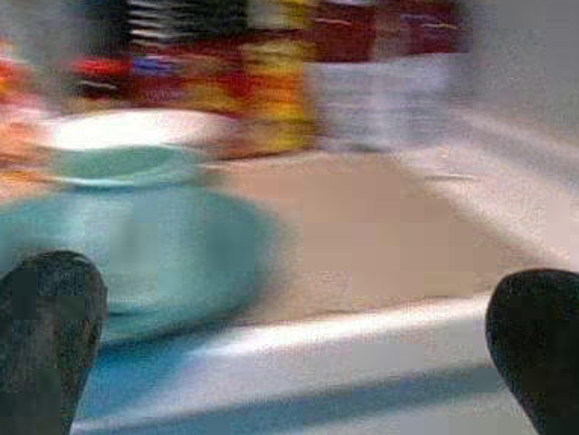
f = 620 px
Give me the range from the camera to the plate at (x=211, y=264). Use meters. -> 0.371 meters
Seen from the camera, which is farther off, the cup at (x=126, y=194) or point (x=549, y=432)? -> the cup at (x=126, y=194)
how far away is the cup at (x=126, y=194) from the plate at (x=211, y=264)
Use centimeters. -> 8.0 centimeters
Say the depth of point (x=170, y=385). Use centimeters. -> 29.7 centimeters
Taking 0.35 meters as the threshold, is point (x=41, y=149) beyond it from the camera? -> yes
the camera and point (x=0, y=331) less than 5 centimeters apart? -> no
